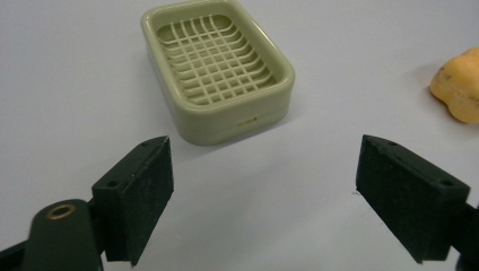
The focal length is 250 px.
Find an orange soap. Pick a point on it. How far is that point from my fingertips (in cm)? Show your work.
Where the fingertips would meet: at (260, 151), depth ≈ 11.4 cm
Orange soap: at (460, 85), depth ≈ 18.0 cm
Ahead = object depth - fingertip depth = 18.0 - 11.4 = 6.6 cm
Right of the fingertips ≈ 15.4 cm
Down from the fingertips ≈ -4.5 cm
Distance = √(ahead² + right² + down²) = √(6.6² + 15.4² + (-4.5)²) = 17.3 cm
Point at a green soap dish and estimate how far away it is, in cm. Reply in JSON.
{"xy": [218, 68], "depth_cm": 18.4}
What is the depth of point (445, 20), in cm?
27.2
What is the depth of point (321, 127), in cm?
18.0
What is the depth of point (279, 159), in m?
0.163
